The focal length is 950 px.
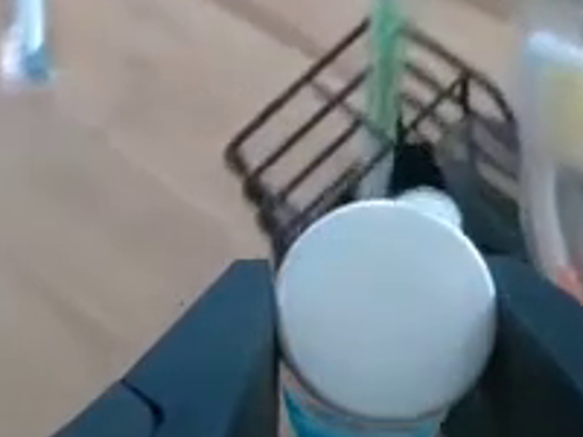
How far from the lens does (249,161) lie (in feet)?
1.348

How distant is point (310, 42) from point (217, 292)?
1.152 feet

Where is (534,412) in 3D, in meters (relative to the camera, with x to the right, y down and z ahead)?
(0.021, 0.016, 0.082)

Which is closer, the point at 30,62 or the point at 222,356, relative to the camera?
the point at 222,356

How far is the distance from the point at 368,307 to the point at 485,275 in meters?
0.012

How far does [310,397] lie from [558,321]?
0.024 meters

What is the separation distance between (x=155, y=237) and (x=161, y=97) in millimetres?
73

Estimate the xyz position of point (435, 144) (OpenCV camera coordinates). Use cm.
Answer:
(4.5, -2.4, 29.8)

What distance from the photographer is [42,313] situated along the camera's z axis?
15.65 inches

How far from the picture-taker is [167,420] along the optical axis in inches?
2.73

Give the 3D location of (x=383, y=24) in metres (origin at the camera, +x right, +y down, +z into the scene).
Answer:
(0.029, -0.061, 0.295)

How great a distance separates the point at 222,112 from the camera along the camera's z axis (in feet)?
1.399

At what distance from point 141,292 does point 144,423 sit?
0.328 meters

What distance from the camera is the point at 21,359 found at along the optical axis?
38.9 centimetres

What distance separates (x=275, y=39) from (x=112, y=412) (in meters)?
0.383

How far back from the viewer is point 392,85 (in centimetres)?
30.2

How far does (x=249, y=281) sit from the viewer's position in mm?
99

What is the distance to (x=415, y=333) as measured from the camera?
0.093m

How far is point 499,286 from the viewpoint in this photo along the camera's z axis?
9.7cm
